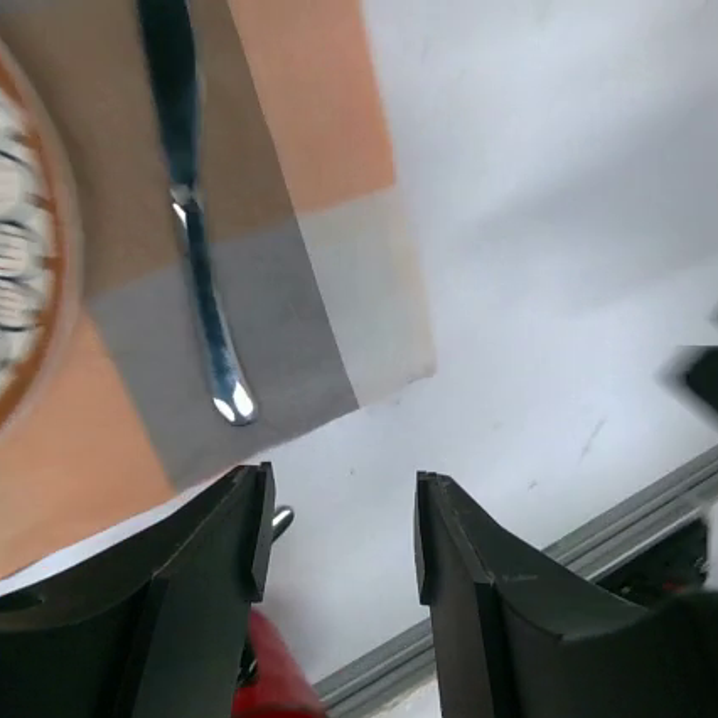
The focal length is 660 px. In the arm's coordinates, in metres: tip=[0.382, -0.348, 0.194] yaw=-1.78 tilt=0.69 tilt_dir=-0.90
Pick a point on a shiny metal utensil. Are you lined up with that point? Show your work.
Shiny metal utensil: pixel (221, 358)
Going straight down, the gripper lands at: (174, 321)
Offset right in the picture ≈ 0.020 m
Offset up in the picture ≈ -0.019 m
Picture right, in the arm's axes = (cos(yaw), sin(yaw)) = (cos(-1.78), sin(-1.78)) = (-0.208, -0.978)
Picture up, in the arm's axes = (-sin(yaw), cos(yaw)) = (0.978, -0.208)
Move = offset right × picture right + offset up × picture up = 0.020 × (-0.208, -0.978) + (-0.019) × (0.978, -0.208) = (-0.023, -0.016) m
Goal = tip + move = (0.382, -0.348) + (-0.023, -0.016) = (0.359, -0.364) m
Distance to move = √((-0.023)² + (-0.016)²) = 0.028 m
Lined up (within 0.02 m)? 0.028 ≥ 0.02, so no
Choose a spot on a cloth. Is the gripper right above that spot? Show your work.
Cloth: pixel (120, 430)
Going straight down, the gripper lands at: (174, 321)
Offset right in the picture ≈ -0.029 m
Offset up in the picture ≈ -0.048 m
Picture right, in the arm's axes = (cos(yaw), sin(yaw)) = (cos(-1.78), sin(-1.78)) = (-0.208, -0.978)
Picture up, in the arm's axes = (-sin(yaw), cos(yaw)) = (0.978, -0.208)
Move = offset right × picture right + offset up × picture up = -0.029 × (-0.208, -0.978) + (-0.048) × (0.978, -0.208) = (-0.041, 0.038) m
Goal = tip + move = (0.382, -0.348) + (-0.041, 0.038) = (0.341, -0.310) m
Distance to move = √((-0.041)² + 0.038²) = 0.056 m
Lined up (within 0.02 m)? 0.056 ≥ 0.02, so no
